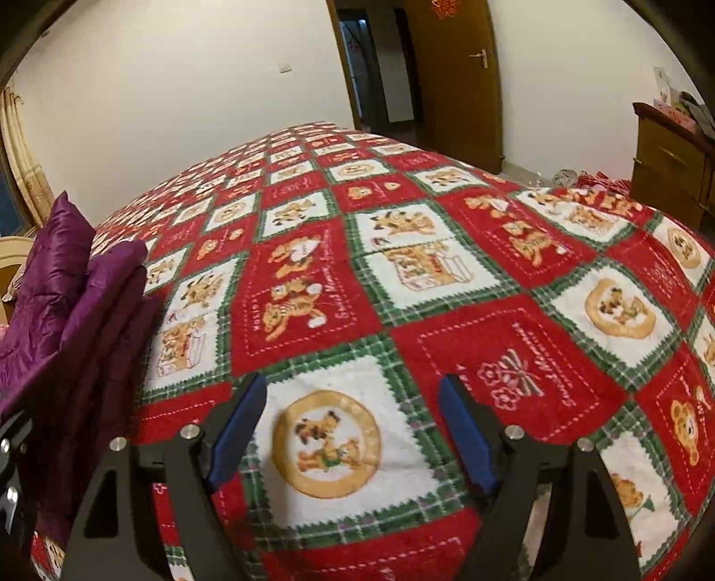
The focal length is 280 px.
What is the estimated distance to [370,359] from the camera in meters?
0.139

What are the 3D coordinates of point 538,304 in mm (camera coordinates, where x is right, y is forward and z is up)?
(117, 140, 0)

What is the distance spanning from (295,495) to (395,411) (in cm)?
5.9

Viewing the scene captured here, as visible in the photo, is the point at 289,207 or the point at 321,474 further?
the point at 289,207

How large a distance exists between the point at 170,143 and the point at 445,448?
2.329 metres

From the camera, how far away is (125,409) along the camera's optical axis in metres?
0.137

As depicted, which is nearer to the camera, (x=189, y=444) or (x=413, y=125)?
(x=189, y=444)

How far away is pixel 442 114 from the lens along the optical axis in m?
1.923

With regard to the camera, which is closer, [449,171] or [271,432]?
[271,432]

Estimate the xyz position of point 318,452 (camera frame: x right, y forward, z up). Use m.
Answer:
(-0.014, 0.109, -0.065)

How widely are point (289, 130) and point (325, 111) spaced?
1212mm

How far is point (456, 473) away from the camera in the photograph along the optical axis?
9.0cm

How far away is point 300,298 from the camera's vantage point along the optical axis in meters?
0.184

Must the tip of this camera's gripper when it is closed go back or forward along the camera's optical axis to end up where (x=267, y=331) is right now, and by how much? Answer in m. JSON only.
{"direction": "forward", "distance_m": 0.039}

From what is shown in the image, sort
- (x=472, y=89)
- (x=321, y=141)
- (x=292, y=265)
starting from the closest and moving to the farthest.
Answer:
(x=292, y=265), (x=321, y=141), (x=472, y=89)

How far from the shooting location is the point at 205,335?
17.9 centimetres

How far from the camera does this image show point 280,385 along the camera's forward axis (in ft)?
0.453

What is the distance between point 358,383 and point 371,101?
3.993 meters

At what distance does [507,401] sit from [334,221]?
0.213 metres

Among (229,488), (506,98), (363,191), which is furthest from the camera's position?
(506,98)

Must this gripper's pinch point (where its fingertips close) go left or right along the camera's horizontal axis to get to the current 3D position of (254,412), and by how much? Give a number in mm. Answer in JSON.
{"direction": "left", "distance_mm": 38}

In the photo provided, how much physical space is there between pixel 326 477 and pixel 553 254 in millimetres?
212

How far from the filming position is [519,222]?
20.2 centimetres

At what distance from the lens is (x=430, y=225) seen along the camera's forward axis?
0.721 feet

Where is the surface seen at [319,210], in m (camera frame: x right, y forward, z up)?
(-0.032, 0.280, 0.101)

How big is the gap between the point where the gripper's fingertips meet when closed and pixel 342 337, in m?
0.031

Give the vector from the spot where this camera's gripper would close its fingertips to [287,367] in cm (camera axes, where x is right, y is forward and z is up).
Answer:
(-3.5, 1.6, 0.2)
